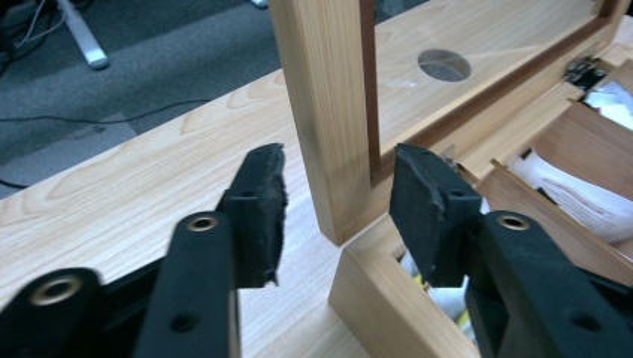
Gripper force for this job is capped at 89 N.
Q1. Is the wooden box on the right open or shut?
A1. Open

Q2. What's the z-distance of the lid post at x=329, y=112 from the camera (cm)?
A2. 8.7 cm

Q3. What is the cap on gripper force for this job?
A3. The gripper force is capped at 89 N.

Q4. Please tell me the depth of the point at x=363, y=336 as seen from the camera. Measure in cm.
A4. 15.3 cm

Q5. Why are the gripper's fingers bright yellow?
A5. They aren't yellow; they're black.

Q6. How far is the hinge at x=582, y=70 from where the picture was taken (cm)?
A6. 18.3 cm

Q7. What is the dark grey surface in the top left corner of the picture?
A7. A carpeted floor

